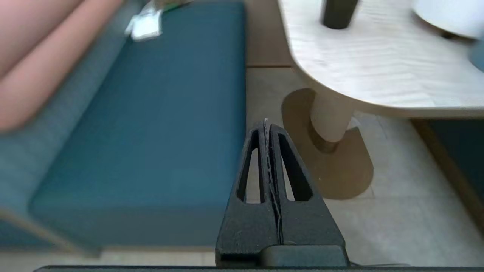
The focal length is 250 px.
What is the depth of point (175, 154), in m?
0.628
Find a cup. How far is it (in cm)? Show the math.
Position in the image: (337, 14)
Opposite edges: (321, 14), (352, 14)
Apparent size = 352 - 321 = 31 px
True size ~ 5.9 cm
Distance = focal length * true size / apparent size = 250 * 5.9 / 31 = 47.6 cm
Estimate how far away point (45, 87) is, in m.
0.551
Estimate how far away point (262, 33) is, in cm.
146.8
